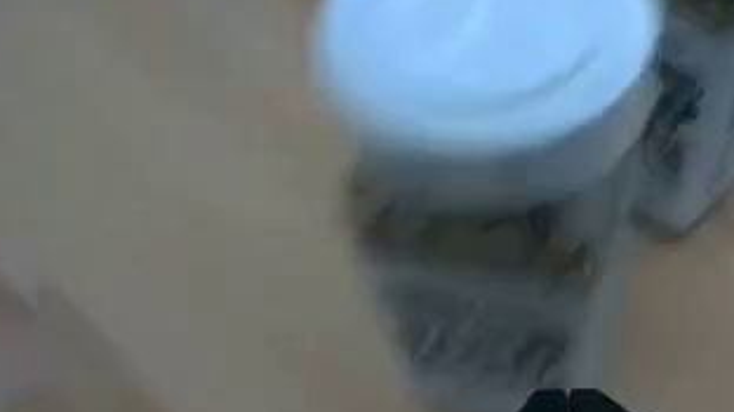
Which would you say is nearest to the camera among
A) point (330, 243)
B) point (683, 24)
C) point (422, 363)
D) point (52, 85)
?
point (683, 24)

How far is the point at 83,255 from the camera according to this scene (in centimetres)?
23.1

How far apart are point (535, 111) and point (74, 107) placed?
0.676 feet

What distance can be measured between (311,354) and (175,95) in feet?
0.347

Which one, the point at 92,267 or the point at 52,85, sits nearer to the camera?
the point at 92,267

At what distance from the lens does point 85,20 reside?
288 millimetres

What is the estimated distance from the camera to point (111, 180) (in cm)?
24.5

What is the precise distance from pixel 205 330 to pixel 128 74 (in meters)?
0.103

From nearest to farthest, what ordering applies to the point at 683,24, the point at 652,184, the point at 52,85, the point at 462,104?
the point at 462,104 < the point at 683,24 < the point at 652,184 < the point at 52,85

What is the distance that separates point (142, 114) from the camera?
0.846 ft

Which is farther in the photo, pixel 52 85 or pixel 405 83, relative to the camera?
pixel 52 85

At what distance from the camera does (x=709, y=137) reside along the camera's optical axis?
158mm

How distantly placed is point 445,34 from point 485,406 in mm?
101

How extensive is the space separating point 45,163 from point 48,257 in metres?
0.035

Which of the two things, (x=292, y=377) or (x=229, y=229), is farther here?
(x=229, y=229)

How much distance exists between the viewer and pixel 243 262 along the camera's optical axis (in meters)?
0.218

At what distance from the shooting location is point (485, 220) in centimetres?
10.8

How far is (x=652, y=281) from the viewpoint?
7.47 inches

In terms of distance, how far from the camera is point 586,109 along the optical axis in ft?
0.306

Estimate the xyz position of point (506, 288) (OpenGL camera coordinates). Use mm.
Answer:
(23, -14, -124)

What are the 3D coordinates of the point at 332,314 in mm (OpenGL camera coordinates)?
(-8, -29, -203)

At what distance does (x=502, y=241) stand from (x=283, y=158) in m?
0.133

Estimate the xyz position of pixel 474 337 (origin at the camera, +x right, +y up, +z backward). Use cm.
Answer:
(2.0, -2.5, -14.2)
